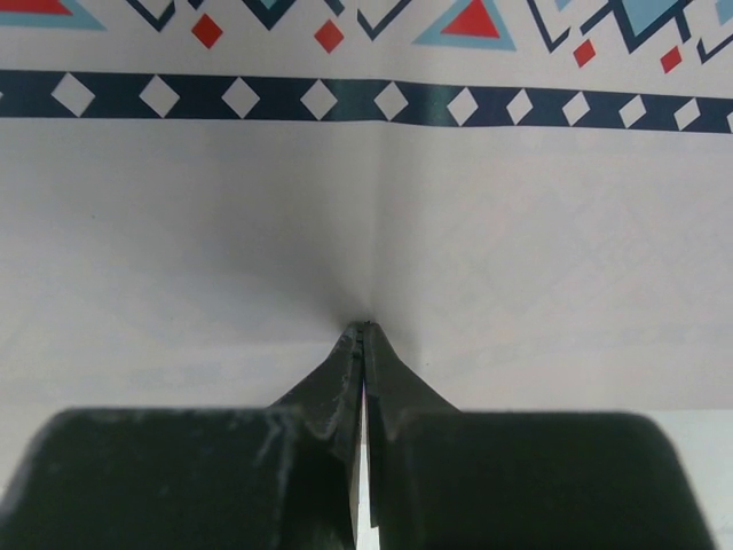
Operator: Looking at this photo, would you say the spot at pixel (81, 23) is nearer to the camera than the spot at pixel (707, 457)? Return a boolean.
Robot: True
Operator: What depth would a depth sensor at the camera report for the spot at pixel (541, 281)?
Robot: Approximately 0.154 m
Operator: How far into the scene is the spot at pixel (601, 264), counting from the camera?
Robot: Approximately 0.155 m
